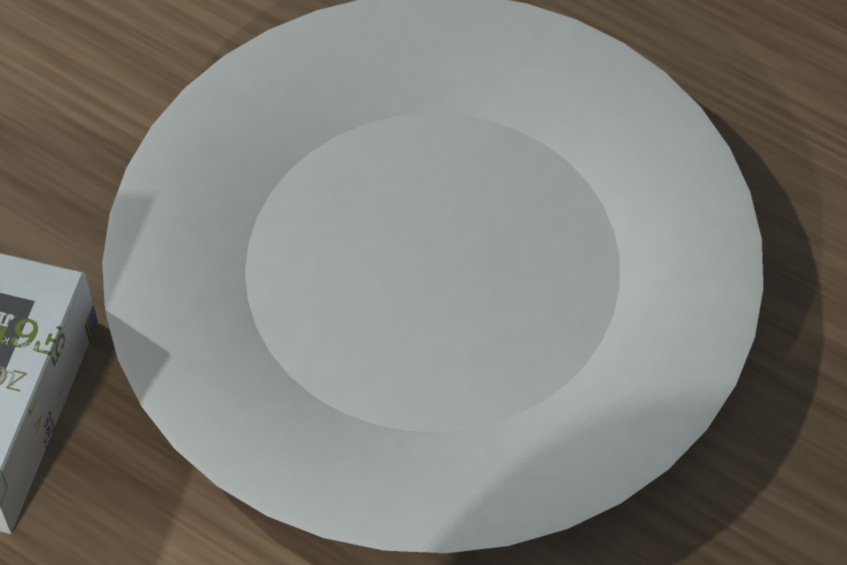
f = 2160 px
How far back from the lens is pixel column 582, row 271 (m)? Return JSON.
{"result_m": 0.787}
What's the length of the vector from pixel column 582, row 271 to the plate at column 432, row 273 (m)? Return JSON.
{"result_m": 0.055}
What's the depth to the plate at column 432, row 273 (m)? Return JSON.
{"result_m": 0.787}
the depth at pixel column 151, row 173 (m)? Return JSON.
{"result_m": 0.800}
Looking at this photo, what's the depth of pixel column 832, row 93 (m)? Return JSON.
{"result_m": 0.833}
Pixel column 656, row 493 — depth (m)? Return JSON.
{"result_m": 0.745}
